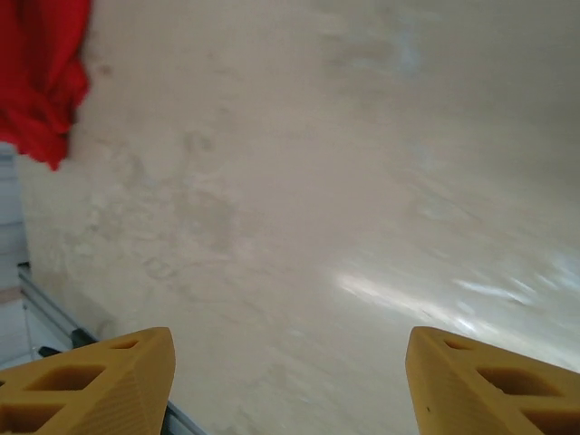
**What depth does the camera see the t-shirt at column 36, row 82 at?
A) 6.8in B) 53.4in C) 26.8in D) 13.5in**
D

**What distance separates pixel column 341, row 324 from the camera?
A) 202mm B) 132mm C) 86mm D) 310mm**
A

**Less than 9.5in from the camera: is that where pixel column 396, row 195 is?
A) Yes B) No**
A

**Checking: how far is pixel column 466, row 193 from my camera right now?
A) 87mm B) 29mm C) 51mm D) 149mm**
D

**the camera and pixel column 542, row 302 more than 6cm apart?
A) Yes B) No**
A

